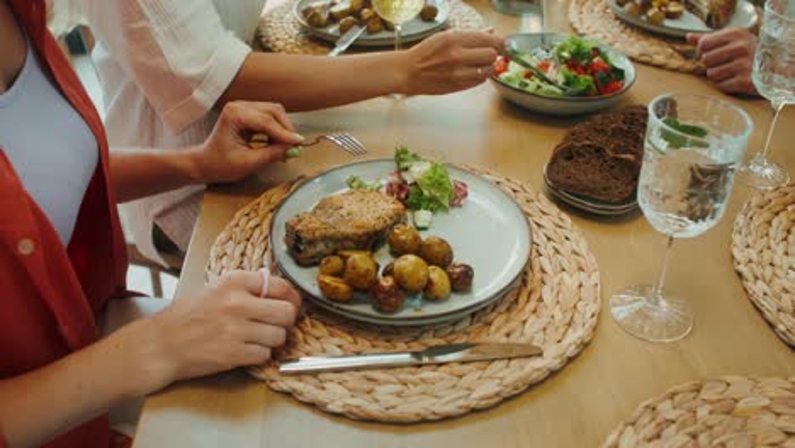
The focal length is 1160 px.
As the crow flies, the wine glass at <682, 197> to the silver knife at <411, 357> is 277 millimeters.
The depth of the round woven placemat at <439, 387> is 995 millimeters.
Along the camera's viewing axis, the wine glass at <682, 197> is 1027 millimeters out.
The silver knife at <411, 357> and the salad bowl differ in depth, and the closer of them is the silver knife.
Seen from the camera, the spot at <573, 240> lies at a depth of 1162 millimeters.
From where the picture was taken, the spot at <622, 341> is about 1058 millimeters away.
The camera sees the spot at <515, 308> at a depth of 1083 millimeters.
